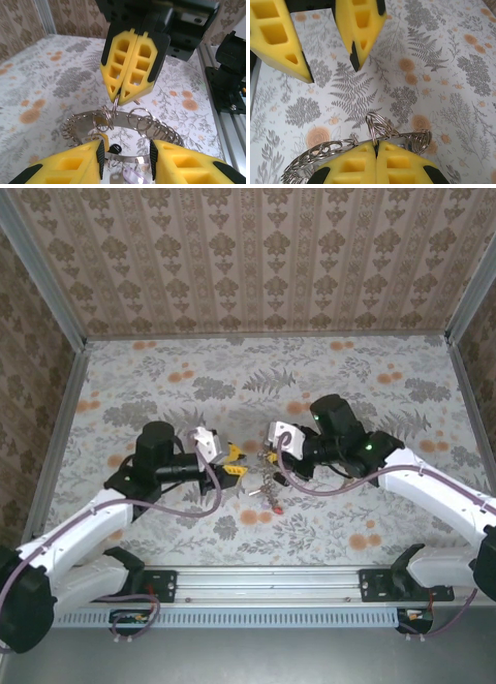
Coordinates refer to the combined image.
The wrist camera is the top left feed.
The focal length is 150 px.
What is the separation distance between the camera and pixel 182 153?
0.234ft

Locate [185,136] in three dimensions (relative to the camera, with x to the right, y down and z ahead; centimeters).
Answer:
(13.0, 9.4, 31.8)

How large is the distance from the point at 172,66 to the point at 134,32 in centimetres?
43.3

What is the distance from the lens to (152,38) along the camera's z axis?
11.8cm

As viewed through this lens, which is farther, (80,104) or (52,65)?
(52,65)

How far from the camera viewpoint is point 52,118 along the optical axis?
353 millimetres

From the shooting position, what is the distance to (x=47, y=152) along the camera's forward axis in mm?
292

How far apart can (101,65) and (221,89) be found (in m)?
0.40

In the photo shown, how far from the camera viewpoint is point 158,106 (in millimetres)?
382

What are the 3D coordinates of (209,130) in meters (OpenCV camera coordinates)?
(0.189, 0.084, 0.330)

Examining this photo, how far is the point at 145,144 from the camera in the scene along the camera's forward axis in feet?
1.00

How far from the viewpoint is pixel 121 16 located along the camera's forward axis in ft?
0.42

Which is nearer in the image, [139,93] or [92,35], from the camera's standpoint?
[139,93]

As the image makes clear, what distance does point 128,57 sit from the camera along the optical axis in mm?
125

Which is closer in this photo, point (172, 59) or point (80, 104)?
point (80, 104)

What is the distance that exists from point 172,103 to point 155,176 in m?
0.33

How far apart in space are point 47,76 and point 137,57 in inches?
17.41
